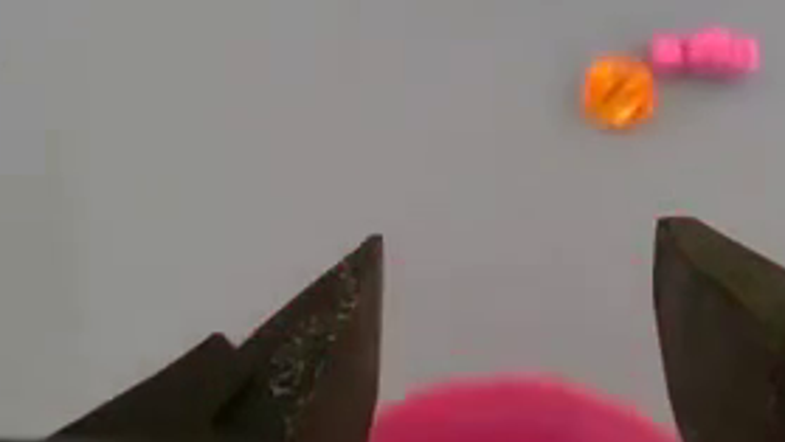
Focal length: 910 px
Q1. Give the depth of the pink bowl relative to the camera. (Unit: cm) No need to be exact.
A1. Approximately 22 cm

Q2. What's the actual width across the orange bead? (Unit: cm) No need to be exact.
A2. Approximately 2 cm

Q3. How far away does the magenta trinket sit from the point where this was shot? (Unit: cm) No need to be exact.
A3. Approximately 30 cm

